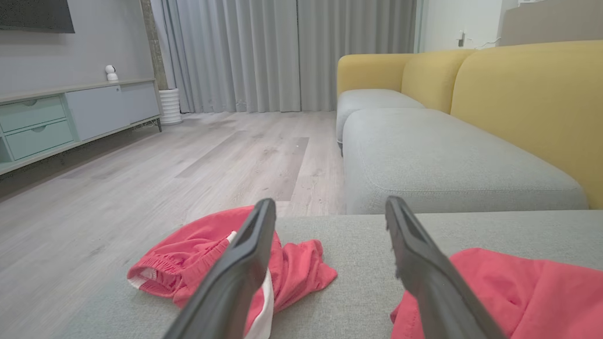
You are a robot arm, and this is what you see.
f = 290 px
Point (113, 334) — depth in metres? 0.29m.
Can you tell how far the garment @ (567, 309) is from the camera in metres? 0.22m.
Which is more close to camera, point (522, 166) or point (325, 178)? Point (522, 166).
